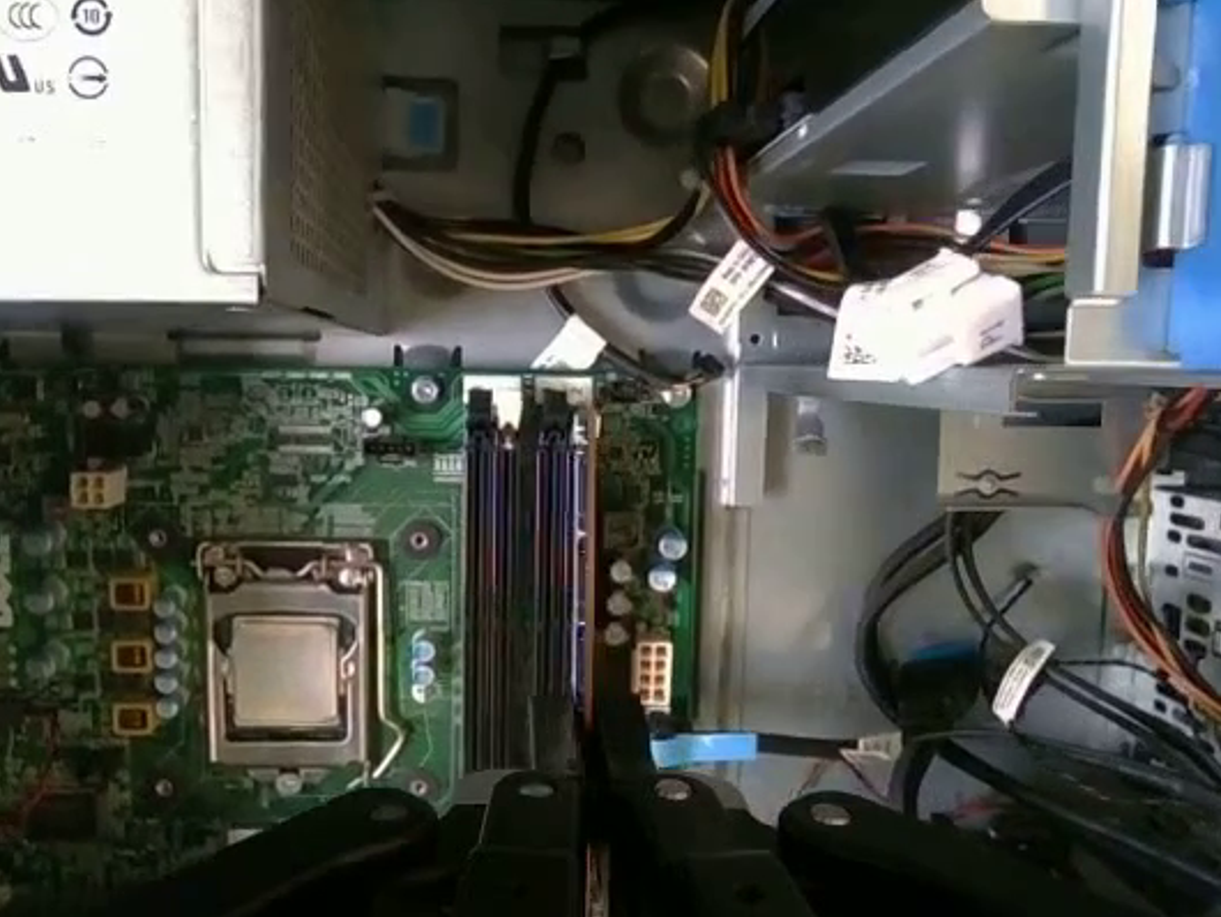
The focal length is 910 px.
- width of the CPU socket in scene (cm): 4.8
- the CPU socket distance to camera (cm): 25.9
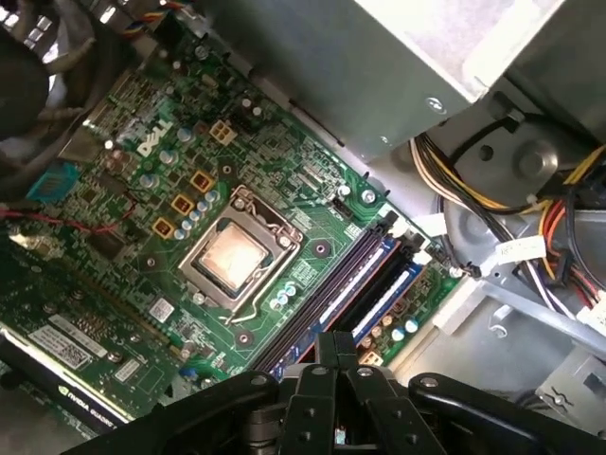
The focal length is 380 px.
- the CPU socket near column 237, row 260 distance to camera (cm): 22.7
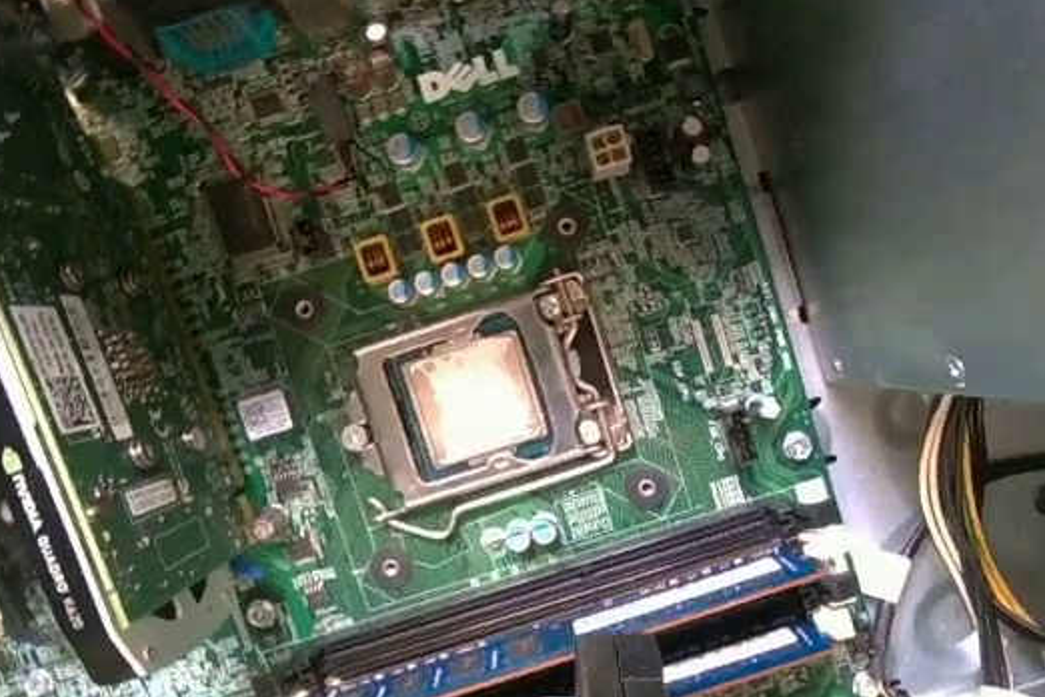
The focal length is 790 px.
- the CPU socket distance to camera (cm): 21.3
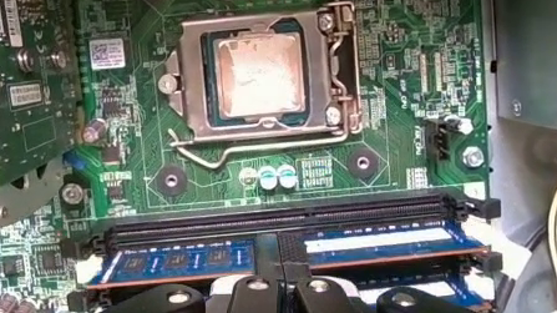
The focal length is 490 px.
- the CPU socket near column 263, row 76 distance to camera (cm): 18.5
